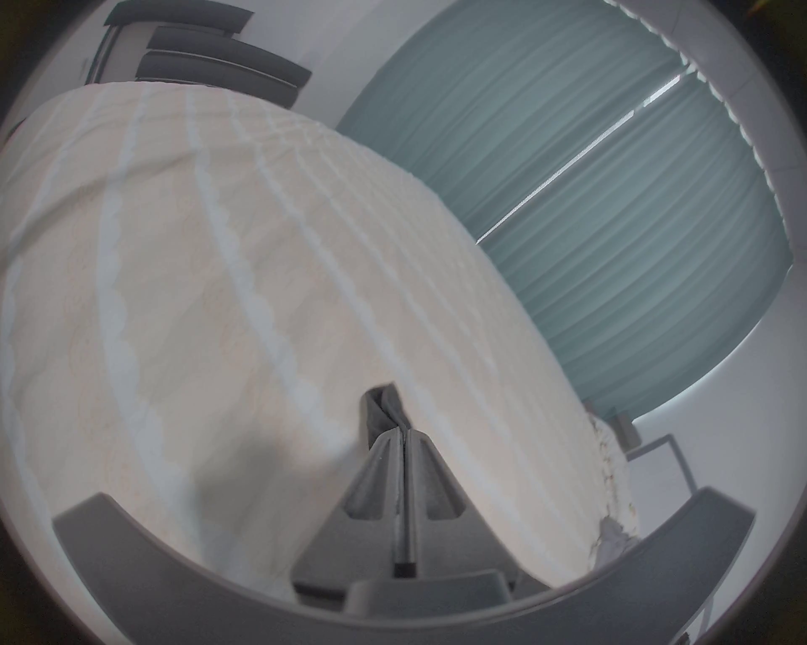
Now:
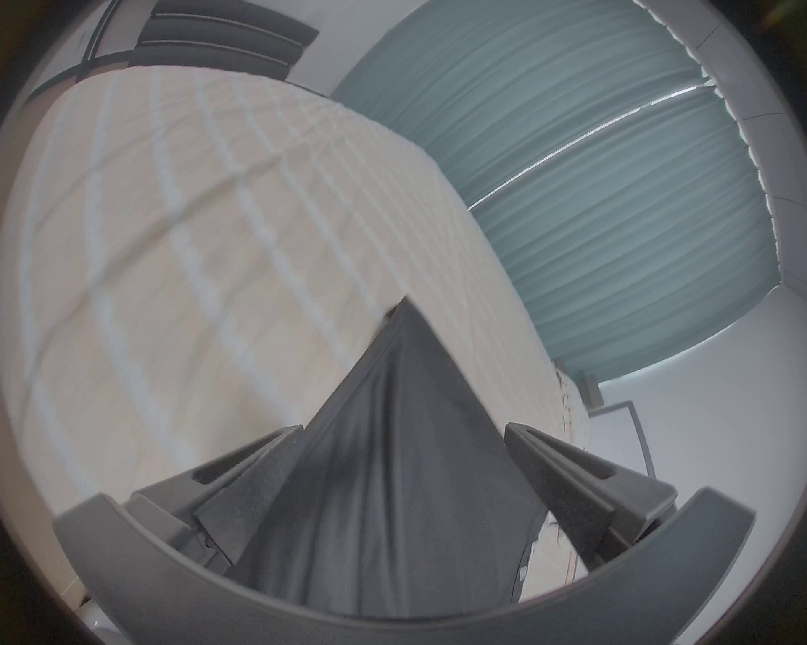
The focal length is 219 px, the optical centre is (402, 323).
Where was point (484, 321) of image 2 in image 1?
[518, 380]
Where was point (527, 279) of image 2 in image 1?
[547, 314]
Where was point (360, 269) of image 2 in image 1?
[293, 327]
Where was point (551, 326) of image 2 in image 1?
[576, 363]
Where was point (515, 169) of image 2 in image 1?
[522, 196]
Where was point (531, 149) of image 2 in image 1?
[536, 173]
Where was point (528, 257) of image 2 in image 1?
[545, 290]
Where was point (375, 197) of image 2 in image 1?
[351, 213]
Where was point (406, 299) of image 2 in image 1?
[394, 378]
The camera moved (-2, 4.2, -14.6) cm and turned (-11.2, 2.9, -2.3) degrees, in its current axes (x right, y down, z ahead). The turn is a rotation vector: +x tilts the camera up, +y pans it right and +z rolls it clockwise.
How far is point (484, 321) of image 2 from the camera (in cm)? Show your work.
Same point in image 1: (518, 380)
Lens distortion: too large to triangulate
Depth by eye ≈ 51.8 cm
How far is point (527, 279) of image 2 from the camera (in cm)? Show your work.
Same point in image 1: (547, 314)
Lens distortion: too large to triangulate
Depth by eye ≈ 134.9 cm
